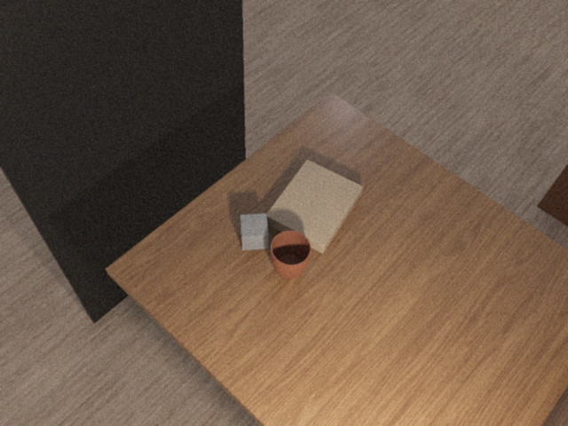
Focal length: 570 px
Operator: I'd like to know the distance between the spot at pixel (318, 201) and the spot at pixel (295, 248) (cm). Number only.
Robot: 12.9
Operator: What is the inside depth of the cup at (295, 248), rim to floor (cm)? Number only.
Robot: 7.7
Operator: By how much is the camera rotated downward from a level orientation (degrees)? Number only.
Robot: 56
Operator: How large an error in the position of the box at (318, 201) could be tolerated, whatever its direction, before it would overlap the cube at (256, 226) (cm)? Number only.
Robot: 0.7
